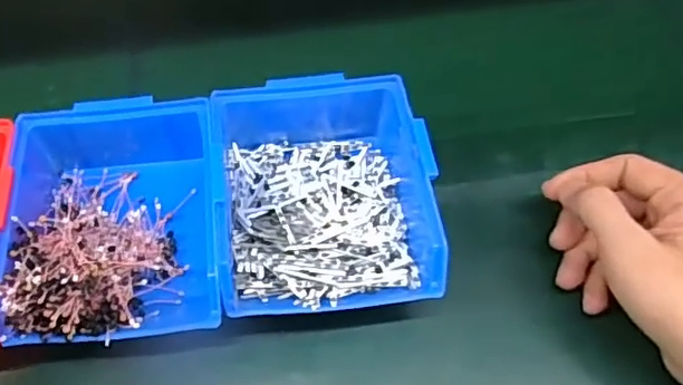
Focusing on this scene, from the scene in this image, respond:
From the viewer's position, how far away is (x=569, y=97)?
22.35 inches

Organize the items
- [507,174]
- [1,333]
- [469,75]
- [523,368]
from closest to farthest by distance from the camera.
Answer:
[1,333] < [523,368] < [507,174] < [469,75]

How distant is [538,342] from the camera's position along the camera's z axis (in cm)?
38.9

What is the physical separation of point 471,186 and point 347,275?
115 millimetres

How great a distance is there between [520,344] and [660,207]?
107 mm

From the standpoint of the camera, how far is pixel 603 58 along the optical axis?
1.819 ft

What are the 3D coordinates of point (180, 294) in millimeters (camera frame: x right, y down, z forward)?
(-99, 61, 375)

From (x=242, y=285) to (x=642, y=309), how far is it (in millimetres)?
209

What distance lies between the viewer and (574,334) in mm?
390

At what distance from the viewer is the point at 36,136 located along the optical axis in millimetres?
375

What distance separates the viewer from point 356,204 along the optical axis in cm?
39.5

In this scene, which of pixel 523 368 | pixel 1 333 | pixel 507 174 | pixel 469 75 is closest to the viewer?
pixel 1 333

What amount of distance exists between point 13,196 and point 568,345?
329 mm

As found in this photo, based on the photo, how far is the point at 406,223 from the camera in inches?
15.57

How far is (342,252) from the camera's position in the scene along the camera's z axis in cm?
37.5

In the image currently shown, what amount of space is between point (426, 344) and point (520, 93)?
30.1 centimetres

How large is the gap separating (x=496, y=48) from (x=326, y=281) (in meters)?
0.358

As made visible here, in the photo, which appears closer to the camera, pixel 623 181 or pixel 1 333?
pixel 1 333

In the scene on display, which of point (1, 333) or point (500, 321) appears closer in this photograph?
point (1, 333)

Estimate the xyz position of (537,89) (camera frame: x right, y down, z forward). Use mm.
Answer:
(173, -95, 591)

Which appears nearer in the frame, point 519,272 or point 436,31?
point 519,272

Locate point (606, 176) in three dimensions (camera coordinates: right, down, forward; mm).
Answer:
(150, -11, 388)

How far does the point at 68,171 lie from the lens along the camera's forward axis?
411mm
